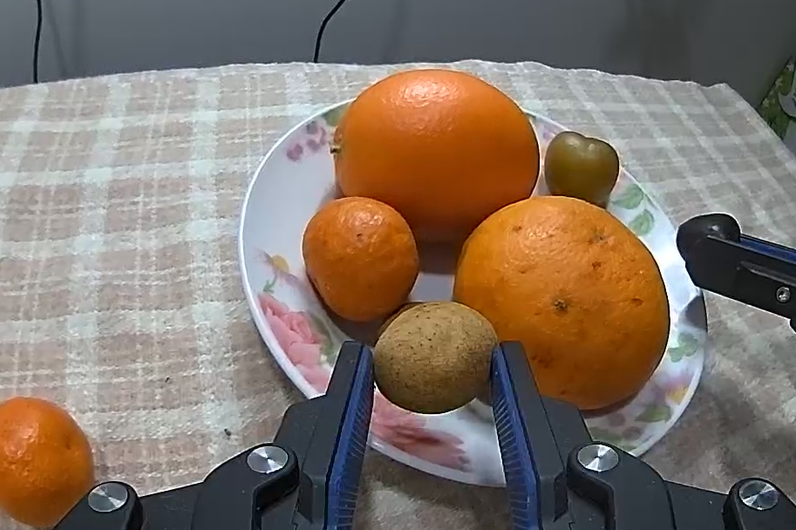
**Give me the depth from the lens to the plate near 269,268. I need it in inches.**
approx. 6.4 in

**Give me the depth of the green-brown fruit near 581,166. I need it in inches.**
approx. 8.5 in

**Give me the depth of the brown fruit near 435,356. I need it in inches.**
approx. 4.5 in

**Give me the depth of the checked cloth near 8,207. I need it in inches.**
approx. 6.9 in

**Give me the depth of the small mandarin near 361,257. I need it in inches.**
approx. 6.1 in

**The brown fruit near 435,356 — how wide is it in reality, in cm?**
approx. 2.6 cm

